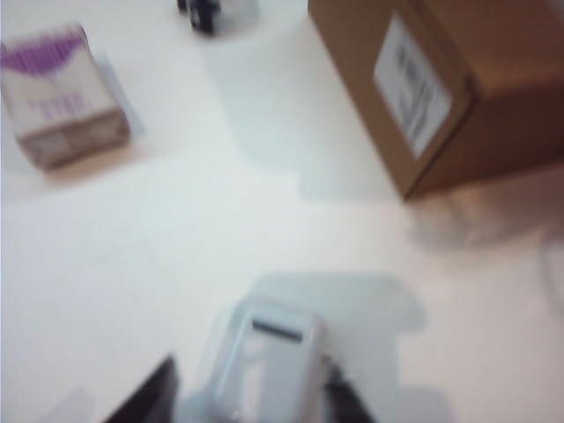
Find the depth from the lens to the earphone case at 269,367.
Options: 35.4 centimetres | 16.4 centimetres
16.4 centimetres
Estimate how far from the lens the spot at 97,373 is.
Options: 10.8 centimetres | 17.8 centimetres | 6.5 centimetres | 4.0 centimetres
17.8 centimetres
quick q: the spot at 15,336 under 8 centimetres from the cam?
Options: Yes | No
No
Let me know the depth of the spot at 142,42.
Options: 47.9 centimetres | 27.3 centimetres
27.3 centimetres
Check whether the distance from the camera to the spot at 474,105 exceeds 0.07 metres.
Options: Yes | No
Yes
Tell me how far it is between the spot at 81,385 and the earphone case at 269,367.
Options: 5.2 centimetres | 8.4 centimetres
8.4 centimetres
